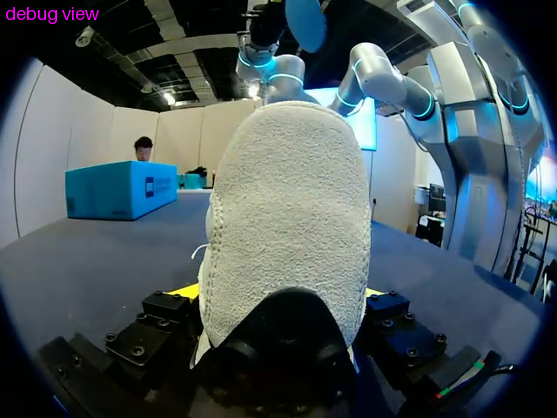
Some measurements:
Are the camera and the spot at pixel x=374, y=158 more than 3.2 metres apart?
No.
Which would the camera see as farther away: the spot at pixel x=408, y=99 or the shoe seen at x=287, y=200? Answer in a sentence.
I think the spot at pixel x=408, y=99.
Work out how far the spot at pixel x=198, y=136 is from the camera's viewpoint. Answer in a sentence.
I'd estimate 2.26 metres.
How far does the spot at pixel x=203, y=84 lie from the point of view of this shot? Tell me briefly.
Maybe 3.90 metres.
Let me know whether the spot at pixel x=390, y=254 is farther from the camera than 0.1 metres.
Yes.
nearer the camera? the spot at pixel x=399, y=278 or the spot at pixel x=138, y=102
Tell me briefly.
The spot at pixel x=399, y=278, by the look of it.
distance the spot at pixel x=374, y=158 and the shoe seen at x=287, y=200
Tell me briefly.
Approximately 2.66 metres.
